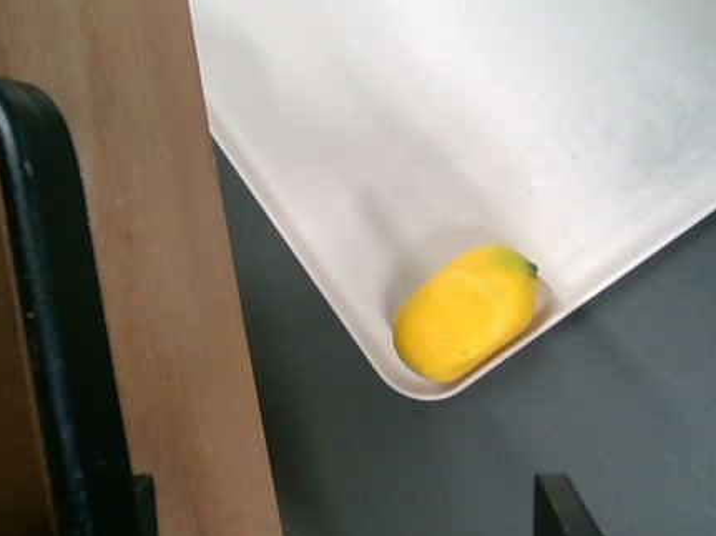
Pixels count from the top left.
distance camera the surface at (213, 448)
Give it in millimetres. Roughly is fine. 194 mm
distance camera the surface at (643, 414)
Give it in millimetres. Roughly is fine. 318 mm
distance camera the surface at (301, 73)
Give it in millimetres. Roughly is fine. 380 mm
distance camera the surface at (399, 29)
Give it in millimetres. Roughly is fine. 355 mm
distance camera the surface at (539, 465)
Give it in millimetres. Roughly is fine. 342 mm
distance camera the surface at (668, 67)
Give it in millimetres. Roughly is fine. 302 mm
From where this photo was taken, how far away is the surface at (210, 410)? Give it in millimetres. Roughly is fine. 197 mm
